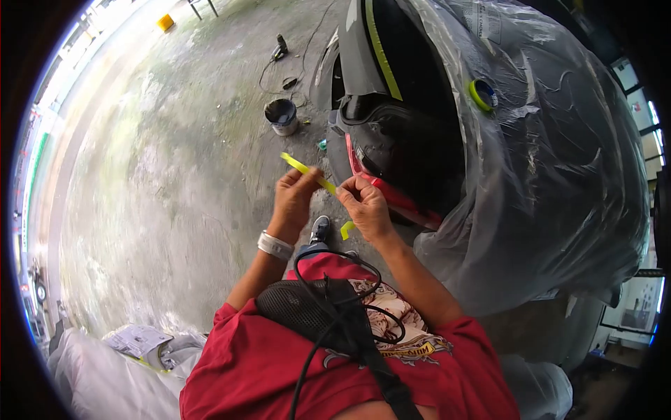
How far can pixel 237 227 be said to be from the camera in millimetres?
1421

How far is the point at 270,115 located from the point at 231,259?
3.417 ft

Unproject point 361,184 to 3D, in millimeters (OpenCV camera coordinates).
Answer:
(34, -57, 370)

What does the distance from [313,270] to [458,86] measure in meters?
0.595

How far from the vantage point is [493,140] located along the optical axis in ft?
1.159

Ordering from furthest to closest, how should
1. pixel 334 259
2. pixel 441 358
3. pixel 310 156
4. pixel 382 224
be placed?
1. pixel 310 156
2. pixel 334 259
3. pixel 382 224
4. pixel 441 358

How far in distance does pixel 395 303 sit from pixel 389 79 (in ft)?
1.372

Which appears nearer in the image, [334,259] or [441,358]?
[441,358]

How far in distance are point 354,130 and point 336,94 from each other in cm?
13.3

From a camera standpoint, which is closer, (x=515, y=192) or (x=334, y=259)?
(x=515, y=192)

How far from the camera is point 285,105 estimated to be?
132.1 centimetres

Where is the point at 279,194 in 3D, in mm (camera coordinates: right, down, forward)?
(-111, -43, 371)

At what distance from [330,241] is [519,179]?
46.43 inches

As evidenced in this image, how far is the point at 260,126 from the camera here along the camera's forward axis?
1.484 m

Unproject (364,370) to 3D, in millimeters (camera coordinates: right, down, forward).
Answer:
(26, 175, 201)

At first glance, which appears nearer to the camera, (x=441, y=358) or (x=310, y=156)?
(x=441, y=358)

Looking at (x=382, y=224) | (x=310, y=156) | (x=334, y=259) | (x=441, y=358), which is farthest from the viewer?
(x=310, y=156)

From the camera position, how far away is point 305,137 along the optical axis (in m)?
1.509

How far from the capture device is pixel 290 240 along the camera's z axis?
15.28 inches

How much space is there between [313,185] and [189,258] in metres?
1.518

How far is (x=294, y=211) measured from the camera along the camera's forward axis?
37.5 centimetres

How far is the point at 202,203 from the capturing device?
1.400m

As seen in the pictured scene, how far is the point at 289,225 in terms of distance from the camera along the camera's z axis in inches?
14.74
